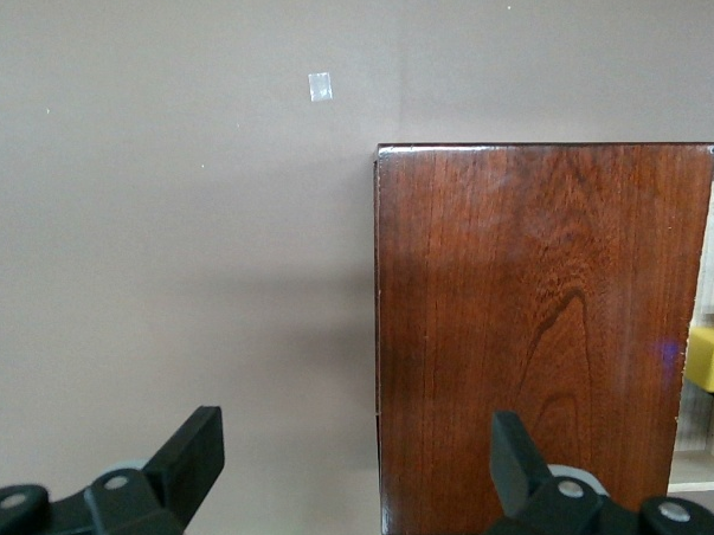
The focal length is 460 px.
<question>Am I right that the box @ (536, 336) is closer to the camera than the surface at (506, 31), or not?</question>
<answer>Yes</answer>
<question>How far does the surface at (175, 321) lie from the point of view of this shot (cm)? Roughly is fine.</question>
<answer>Roughly 59 cm.</answer>
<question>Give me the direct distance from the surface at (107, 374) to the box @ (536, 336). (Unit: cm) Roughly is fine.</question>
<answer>It comes to 54 cm.</answer>
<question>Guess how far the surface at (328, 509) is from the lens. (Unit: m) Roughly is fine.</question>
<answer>The camera is 0.64 m from the surface at (328, 509).</answer>
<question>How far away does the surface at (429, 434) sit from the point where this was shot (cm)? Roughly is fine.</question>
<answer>39 cm.</answer>
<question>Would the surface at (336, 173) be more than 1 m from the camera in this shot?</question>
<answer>No</answer>
